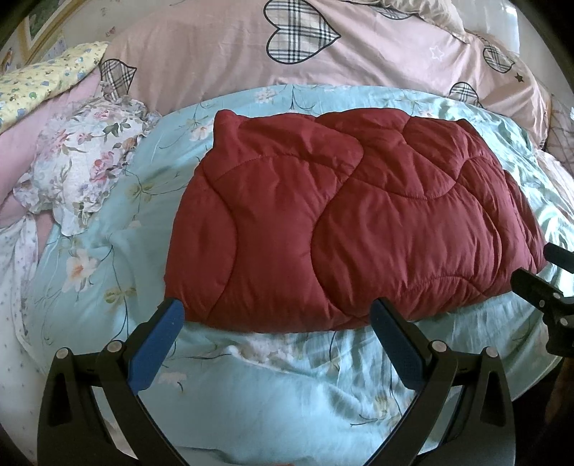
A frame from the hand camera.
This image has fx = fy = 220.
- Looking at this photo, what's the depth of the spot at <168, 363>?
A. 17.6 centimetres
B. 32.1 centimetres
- A.
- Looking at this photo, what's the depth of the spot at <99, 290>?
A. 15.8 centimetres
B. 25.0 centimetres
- B.
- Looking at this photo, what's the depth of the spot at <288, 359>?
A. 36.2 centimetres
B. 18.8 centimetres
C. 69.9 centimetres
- B.
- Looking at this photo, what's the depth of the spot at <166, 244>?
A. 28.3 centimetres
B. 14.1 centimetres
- A.
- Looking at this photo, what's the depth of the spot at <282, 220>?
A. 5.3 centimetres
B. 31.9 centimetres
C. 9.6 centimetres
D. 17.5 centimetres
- D.
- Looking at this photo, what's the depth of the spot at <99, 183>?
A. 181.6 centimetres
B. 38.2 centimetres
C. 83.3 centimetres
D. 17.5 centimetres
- B.
